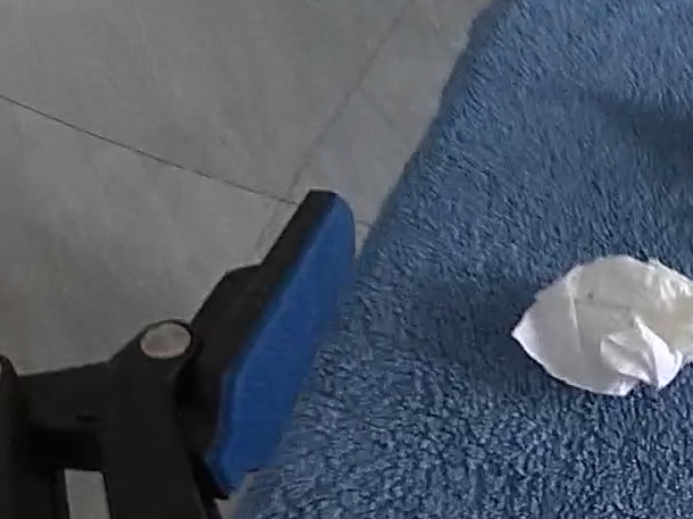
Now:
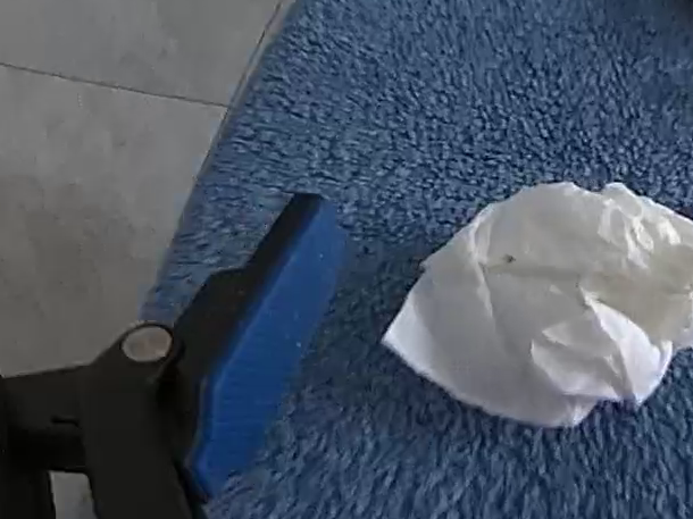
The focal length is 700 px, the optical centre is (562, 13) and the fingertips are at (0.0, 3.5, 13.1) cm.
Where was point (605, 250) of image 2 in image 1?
[647, 294]
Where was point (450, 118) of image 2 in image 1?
[545, 217]
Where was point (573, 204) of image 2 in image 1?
[629, 268]
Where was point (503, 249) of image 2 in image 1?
[586, 290]
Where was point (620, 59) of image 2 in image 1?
[657, 189]
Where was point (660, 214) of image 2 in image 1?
[681, 279]
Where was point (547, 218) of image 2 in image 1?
[613, 274]
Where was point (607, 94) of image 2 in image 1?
[647, 211]
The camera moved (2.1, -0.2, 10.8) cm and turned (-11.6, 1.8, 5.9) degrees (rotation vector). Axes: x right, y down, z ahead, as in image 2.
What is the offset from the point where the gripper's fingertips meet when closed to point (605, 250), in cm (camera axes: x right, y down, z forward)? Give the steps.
Match in image 1: (647, 294)
Lens distortion: too large to triangulate
Depth ≈ 13.8 cm
Right of the camera ≈ 0.9 cm
Down from the camera ≈ 4.9 cm
From the fingertips = (right, down, depth) - fingertips = (0.9, 4.9, 13.8) - (0.0, 3.5, 13.1) = (0.9, 1.4, 0.7) cm
Is that point where the fingertips would close? maybe
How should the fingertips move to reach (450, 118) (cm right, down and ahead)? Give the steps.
Match in image 1: (545, 217)
Lens distortion: small
Corrected for the turn = (545, 217) rotated by (11.6, -1.8, -5.9) degrees = (537, 72)
Disparity in x = 537 - 450 = 87 px
Pixels from centre = 537 - 562 = -25 px
Depth = (focal length × move right - pixels from centre × move ahead) / disparity = (700 × 2.1 - (-25) × 10.8) / 87 = (1470 - (-270)) / 87 = 1740 / 87 = 20.0 cm
Right of the camera = (x - centre x) × depth / focal length = (450 - 562) × 20.0 / 700 = -3.2 cm
Down from the camera = (y - centre y) × depth / focal length = (118 - 13) × 20.0 / 700 = 3.0 cm
From the fingertips = (right, down, depth) - fingertips = (-3.2, 3.0, 20.0) - (0.0, 3.5, 13.1) = (-3.2, -0.5, 6.9) cm
Is that point where the fingertips would close? no
